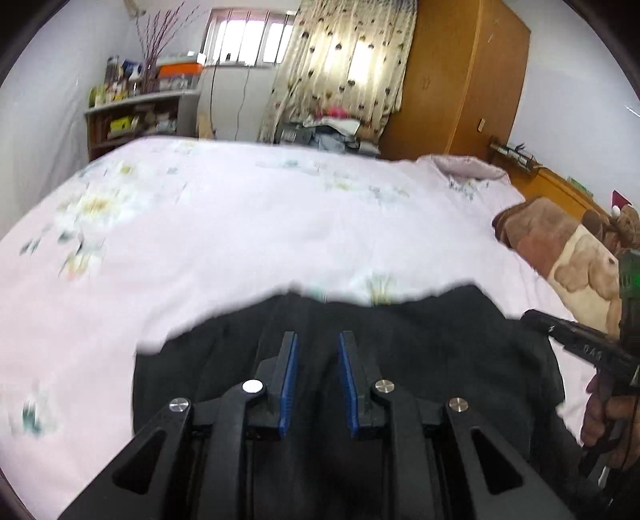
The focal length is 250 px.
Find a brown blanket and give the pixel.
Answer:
[560,248]

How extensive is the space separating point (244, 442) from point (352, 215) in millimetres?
499

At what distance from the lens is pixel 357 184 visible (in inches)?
26.91

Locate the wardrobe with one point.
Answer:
[460, 76]

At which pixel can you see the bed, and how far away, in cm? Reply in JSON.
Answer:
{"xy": [248, 224], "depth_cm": 39.0}

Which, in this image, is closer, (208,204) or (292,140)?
(208,204)

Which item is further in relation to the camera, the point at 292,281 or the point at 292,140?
the point at 292,140

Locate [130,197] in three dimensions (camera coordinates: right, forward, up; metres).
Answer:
(-0.357, 0.361, 0.150)

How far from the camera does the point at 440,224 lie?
593 mm

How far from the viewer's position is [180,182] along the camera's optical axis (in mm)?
455

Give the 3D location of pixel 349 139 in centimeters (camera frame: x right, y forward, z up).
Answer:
(21.2, 138.5, 85.7)

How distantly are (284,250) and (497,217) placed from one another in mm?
833

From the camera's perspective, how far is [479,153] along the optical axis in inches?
44.08

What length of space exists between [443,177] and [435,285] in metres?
0.93

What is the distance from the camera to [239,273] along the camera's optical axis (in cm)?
30.1

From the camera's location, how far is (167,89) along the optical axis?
1.01m

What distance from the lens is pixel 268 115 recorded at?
137.6cm

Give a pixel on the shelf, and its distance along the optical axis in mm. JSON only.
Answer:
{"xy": [136, 116], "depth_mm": 976}

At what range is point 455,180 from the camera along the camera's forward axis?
39.79 inches

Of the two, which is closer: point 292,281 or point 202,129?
point 292,281

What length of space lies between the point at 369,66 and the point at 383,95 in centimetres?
25.7
